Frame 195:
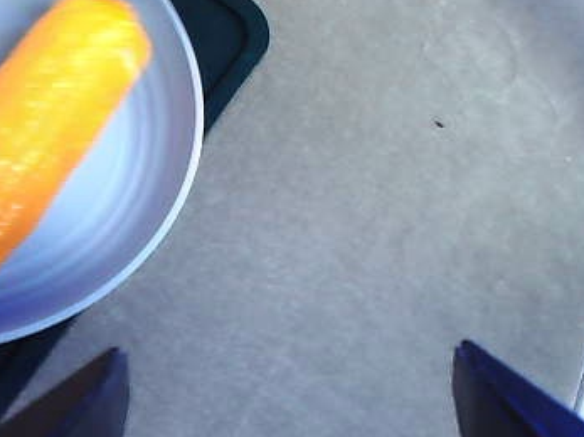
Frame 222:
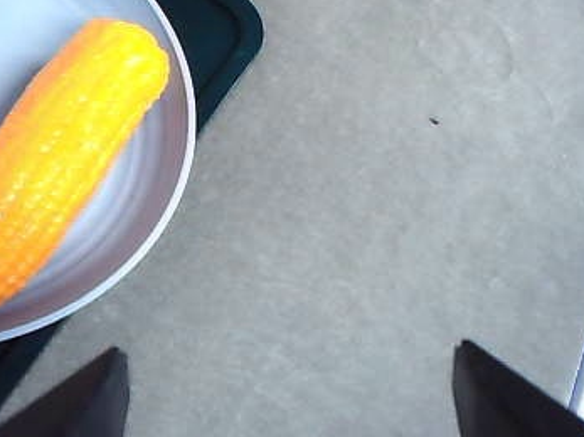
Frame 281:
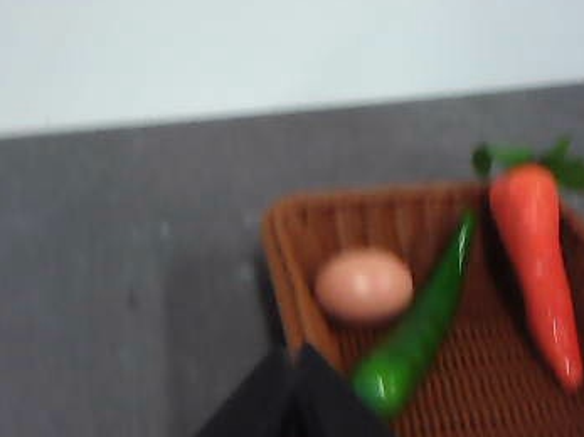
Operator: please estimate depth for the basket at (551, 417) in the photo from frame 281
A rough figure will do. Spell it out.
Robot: Forty centimetres.
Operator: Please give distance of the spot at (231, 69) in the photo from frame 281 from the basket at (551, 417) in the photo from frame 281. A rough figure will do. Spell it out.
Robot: Forty-six centimetres.
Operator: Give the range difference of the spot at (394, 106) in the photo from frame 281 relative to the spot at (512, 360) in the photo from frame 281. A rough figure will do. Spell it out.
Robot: Thirty-five centimetres.
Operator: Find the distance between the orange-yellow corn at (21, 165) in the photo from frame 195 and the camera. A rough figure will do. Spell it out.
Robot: Twenty-eight centimetres.
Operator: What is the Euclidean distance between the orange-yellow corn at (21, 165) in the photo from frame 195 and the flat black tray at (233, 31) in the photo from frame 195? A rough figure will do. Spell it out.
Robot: Fifteen centimetres.
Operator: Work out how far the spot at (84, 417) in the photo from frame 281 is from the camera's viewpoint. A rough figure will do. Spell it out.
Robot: Forty-two centimetres.
